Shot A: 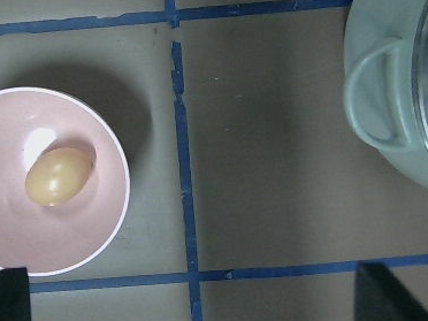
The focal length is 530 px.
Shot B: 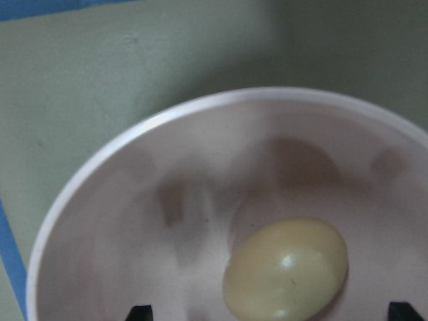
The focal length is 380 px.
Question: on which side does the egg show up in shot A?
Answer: left

